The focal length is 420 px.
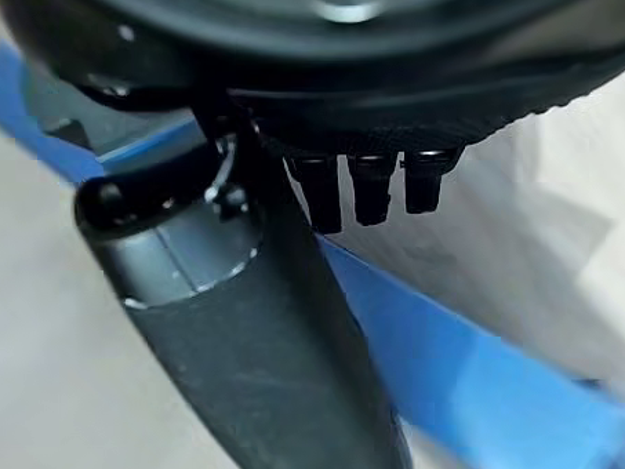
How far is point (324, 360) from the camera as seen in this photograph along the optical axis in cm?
6.5

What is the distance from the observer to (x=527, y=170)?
0.646ft

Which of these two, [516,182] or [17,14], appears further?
[516,182]

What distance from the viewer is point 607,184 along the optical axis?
0.179 meters

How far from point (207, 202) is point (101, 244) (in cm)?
1.5

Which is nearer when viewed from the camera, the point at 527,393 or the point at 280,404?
the point at 280,404

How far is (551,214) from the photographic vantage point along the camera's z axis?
204 mm

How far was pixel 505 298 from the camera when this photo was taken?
256 millimetres

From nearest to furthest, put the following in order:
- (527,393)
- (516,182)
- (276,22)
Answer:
(276,22) → (527,393) → (516,182)

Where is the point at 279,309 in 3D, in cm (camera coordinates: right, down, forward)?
(-0.5, 1.1, 6.0)

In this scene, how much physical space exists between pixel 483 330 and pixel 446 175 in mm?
135

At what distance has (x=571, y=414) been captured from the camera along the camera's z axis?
0.319ft

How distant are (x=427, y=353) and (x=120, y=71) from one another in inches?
3.62

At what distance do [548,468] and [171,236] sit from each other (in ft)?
0.331

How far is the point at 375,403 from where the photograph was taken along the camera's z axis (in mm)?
78

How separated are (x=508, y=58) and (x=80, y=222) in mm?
58

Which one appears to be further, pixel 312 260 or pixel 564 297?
pixel 564 297

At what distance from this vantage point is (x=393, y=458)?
0.272 ft

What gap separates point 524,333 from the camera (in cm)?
26.4

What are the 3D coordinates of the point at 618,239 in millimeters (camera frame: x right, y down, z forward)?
(141, 2, 191)

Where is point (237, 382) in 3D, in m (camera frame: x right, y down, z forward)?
(-0.011, 0.022, 0.061)

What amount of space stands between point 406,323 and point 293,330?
5.7 centimetres

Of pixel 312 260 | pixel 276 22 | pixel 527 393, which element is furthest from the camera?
pixel 527 393
